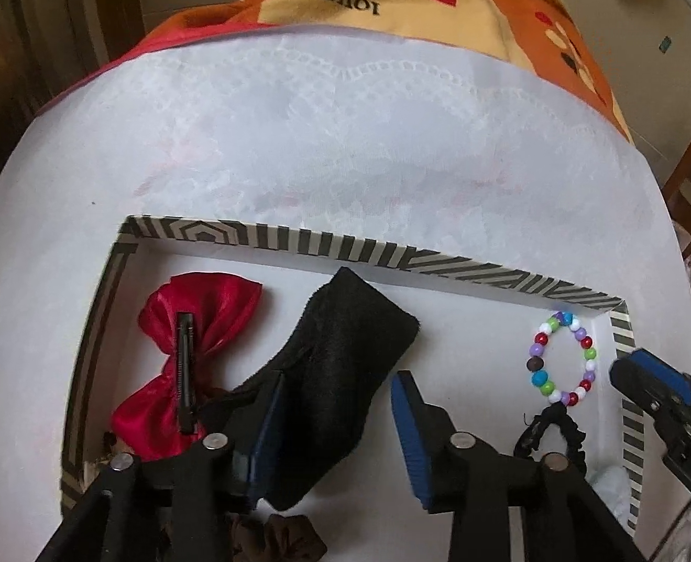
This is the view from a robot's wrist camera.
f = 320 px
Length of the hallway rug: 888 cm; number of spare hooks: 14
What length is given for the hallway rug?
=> 888 cm
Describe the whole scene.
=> A shallow white box with a black-and-white patterned rim sits on a white cloth, with a colorful orange and red fabric behind it. Inside are a shiny red bow with a clip, a folded black fabric item, a ring of colorful beads and a few other dark items. Black gripper fingers with blue pads reach in from the bottom of the view.
Camera-to-spot at (69,246) range (mm)? Tell me briefly.
=> Depth: 154 mm.
Is distance camera to the point at (278,548) smaller than 40 mm? Write 1 for yes and 0 for no.
=> 0
What's the z-distance of the spot at (524,327) from the camera (mm)? Tell me briefly.
=> The depth is 186 mm.
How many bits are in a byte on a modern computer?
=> Eight
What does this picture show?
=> A robot gripper is held over an open box of hair accessories and other small items on a cloth-covered surface.
Looking at this photo, what's the depth of the spot at (155,244) (mm)? Tell me briefly.
=> About 154 mm from the camera.
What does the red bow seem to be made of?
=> Shiny, satin-like fabric
